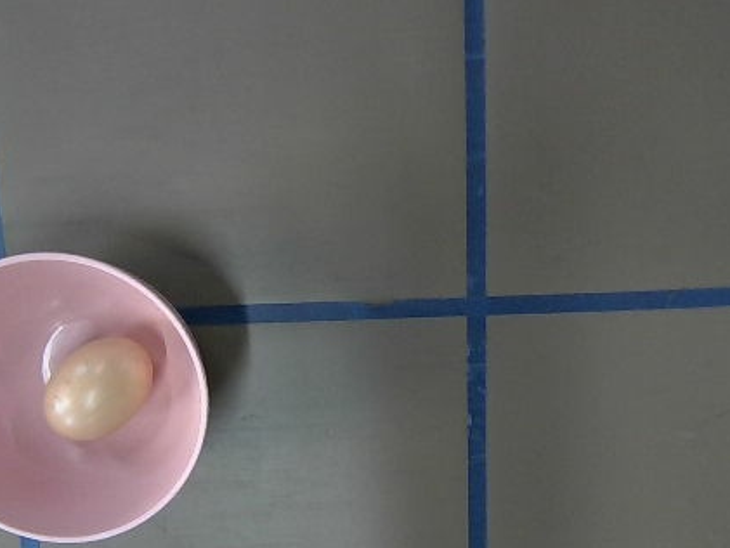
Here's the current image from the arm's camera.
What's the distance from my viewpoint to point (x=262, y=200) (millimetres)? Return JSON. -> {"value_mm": 399}
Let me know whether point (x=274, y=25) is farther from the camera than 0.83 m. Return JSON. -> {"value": false}
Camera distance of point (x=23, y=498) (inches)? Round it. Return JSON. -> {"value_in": 15}
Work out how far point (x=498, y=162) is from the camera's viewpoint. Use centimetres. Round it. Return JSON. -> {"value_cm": 40}
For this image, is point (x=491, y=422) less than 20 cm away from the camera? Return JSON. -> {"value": false}
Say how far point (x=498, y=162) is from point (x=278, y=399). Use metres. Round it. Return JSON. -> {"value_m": 0.16}
